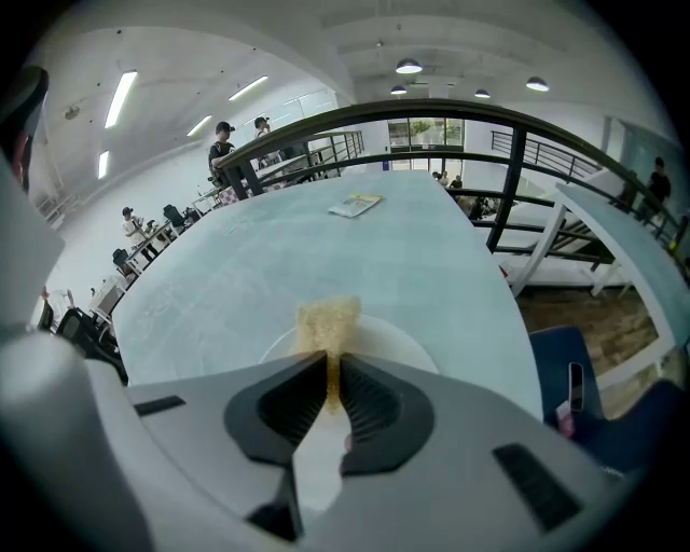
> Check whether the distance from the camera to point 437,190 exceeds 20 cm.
Yes.
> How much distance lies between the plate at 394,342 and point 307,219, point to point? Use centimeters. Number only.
30.1
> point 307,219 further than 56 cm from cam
No.
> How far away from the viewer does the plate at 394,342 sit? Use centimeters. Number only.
12.2
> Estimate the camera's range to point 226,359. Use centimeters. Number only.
15.0
